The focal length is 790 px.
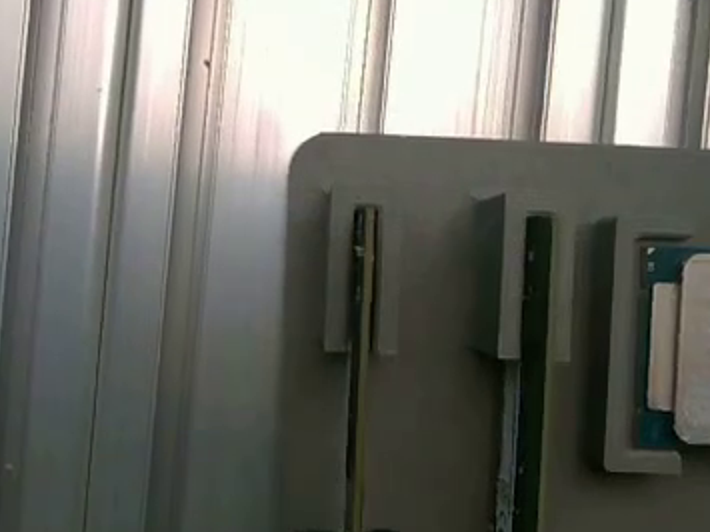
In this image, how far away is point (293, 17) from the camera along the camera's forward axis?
19.4 centimetres

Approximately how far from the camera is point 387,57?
19.5 centimetres

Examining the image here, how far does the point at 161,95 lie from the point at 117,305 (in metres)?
0.053

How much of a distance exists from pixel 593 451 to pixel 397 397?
48 millimetres

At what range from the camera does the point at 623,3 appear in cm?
20.1

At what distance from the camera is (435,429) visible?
190 mm

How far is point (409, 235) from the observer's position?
190 mm

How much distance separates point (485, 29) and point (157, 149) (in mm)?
86

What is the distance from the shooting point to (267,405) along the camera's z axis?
0.627 ft

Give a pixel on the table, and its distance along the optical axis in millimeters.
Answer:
[49,291], 187 millimeters

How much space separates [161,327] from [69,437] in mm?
35

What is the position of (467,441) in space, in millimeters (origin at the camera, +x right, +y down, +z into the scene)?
(26, 42, 190)

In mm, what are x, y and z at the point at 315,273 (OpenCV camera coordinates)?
(-10, 2, 190)

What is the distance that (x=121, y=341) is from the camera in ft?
0.619

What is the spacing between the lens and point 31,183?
18.7 cm

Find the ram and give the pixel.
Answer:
[359,371]
